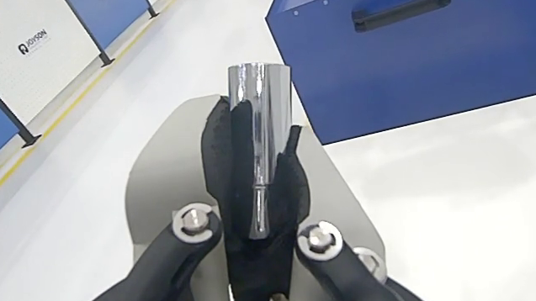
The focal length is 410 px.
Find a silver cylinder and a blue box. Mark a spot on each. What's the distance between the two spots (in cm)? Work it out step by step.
Silver cylinder: at (262, 86), depth ≈ 11.7 cm
Blue box: at (411, 12), depth ≈ 58.1 cm
Offset in the image plane ≈ 27.4 cm
Depth offset = 58.1 - 11.7 = 46.4 cm
Straight-line distance = √(offset in the image plane² + depth offset²) = √(27.4² + 46.4²) = 53.9 cm
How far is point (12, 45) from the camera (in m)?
3.318
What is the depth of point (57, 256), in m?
1.835
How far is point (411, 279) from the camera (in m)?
0.432
